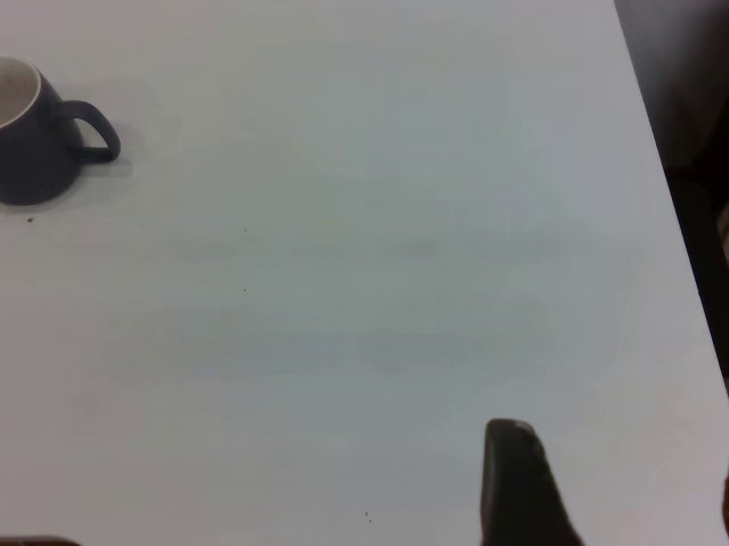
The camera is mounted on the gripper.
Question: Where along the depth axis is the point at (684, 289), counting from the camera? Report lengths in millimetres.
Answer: 522

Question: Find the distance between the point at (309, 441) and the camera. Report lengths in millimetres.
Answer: 466

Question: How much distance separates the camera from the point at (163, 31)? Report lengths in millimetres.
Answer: 647

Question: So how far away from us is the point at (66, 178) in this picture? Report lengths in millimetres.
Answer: 550

